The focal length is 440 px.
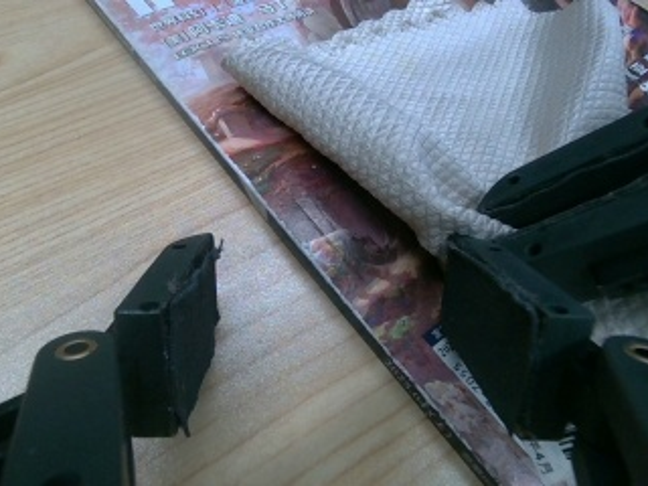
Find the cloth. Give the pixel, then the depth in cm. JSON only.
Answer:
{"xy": [464, 112], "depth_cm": 14.8}

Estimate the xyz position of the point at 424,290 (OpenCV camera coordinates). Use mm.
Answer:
(25, 12, 115)

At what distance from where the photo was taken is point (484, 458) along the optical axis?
97mm

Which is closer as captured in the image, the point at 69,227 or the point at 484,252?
the point at 484,252

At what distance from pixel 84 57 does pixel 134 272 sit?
88mm

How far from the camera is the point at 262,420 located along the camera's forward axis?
0.096 m

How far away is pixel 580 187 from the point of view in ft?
0.336

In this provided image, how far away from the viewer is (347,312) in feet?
0.366

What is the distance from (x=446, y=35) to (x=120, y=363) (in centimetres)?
16.0

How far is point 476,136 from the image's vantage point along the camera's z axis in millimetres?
142

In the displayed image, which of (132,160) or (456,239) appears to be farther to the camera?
(132,160)

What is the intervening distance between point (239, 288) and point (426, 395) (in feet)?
0.168

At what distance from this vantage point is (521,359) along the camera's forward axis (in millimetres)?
69

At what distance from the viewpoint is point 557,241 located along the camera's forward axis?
8.7cm

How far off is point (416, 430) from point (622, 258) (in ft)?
0.179

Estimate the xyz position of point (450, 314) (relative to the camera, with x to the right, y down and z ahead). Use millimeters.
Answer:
(26, 15, 95)

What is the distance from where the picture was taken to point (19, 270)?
10.3 cm

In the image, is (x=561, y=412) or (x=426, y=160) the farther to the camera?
(x=426, y=160)
